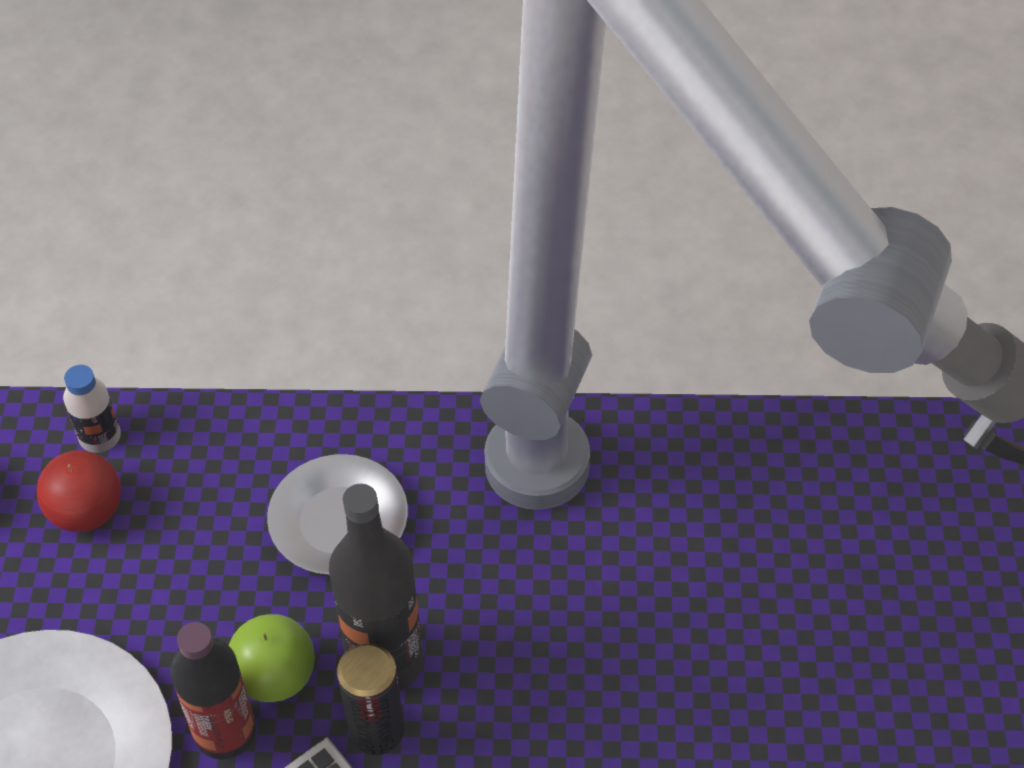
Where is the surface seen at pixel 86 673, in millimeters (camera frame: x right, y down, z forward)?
(-417, 283, 1810)

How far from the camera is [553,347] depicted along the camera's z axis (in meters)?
1.73

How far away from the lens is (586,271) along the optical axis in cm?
317.8

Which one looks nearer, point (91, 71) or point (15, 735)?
point (15, 735)

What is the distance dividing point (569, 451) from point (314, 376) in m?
1.20

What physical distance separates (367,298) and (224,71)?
2.030 ft

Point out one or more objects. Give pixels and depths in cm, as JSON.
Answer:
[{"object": "bottle", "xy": [90, 410], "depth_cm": 191.1}, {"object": "plate", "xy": [319, 507], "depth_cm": 192.3}]

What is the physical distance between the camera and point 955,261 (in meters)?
3.18

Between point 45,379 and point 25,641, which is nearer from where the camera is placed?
point 25,641

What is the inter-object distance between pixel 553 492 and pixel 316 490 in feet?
0.82

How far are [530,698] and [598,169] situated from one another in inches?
65.81

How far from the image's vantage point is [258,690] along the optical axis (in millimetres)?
1753

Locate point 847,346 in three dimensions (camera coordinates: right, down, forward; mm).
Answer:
(247, -28, 1359)

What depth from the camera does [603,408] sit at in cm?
199.5

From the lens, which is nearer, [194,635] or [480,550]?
[194,635]

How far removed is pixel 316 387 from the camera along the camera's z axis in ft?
9.99

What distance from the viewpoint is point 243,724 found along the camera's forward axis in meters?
1.74

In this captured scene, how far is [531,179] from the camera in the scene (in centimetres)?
153.5
